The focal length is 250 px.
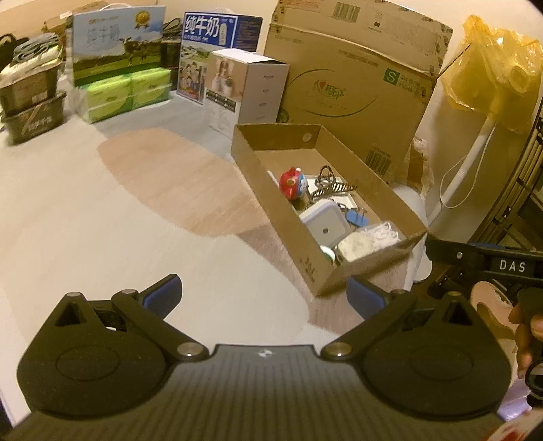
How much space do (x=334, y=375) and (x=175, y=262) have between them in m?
0.281

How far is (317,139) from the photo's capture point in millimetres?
568

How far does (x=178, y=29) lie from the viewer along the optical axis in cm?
112.2

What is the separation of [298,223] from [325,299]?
0.337 ft

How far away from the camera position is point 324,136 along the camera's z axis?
1.776ft

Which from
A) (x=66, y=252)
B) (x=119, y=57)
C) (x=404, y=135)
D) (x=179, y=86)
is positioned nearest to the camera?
(x=66, y=252)

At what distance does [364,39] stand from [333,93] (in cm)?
14.3

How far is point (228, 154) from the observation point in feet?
1.633

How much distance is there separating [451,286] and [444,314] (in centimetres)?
107.8

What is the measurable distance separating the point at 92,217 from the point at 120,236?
0.216ft

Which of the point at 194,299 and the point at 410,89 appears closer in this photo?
the point at 194,299

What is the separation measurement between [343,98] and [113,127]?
533 millimetres

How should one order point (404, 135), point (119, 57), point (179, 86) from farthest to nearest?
point (179, 86) → point (119, 57) → point (404, 135)

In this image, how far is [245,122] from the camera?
0.524 meters

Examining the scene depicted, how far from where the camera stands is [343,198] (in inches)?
18.07

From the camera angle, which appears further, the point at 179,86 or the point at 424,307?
the point at 179,86

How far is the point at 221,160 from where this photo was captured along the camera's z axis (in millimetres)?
477

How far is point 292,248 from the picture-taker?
0.335m

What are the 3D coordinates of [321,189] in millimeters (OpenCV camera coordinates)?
(105, -48, 462)

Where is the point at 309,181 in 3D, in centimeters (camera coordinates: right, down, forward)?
(8.3, -6.2, 47.0)

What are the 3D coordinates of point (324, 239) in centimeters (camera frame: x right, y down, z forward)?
(8.0, 3.3, 33.5)

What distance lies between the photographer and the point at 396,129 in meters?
0.446

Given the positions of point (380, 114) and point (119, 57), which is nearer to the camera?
point (380, 114)
